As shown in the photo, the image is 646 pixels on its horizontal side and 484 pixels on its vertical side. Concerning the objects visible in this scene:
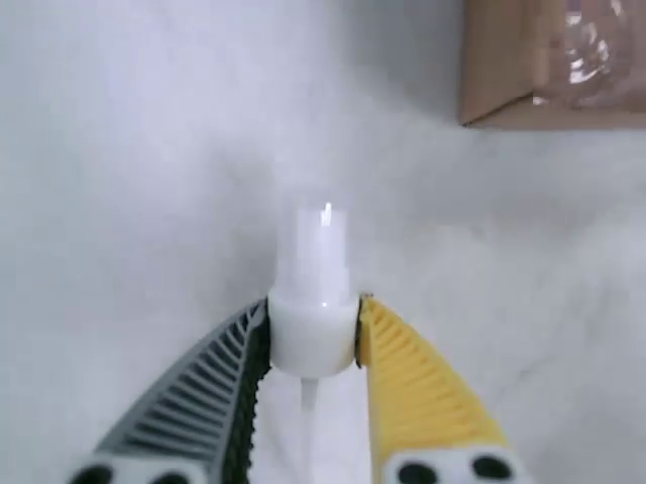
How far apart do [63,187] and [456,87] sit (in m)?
0.135

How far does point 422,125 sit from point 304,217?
57 millimetres

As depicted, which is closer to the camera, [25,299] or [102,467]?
[102,467]

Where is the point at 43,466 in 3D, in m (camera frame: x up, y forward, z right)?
(-0.079, 0.162, -0.099)

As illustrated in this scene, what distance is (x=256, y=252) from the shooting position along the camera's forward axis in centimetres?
15.4

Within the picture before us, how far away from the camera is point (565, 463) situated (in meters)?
0.153

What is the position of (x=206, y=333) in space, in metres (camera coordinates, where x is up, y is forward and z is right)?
(-0.031, 0.156, -0.040)

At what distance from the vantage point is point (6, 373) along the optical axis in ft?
0.526

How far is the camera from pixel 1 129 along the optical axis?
15.4 cm

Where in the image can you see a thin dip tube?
[308,407]

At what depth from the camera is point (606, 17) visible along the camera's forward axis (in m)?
0.088

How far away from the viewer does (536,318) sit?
15.1cm

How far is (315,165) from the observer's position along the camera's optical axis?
15.0cm

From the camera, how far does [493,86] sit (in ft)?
0.370

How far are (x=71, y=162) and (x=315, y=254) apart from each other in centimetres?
9.6

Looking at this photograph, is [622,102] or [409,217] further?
[409,217]

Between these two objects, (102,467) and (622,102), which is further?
(622,102)

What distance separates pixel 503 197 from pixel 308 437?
10.4cm
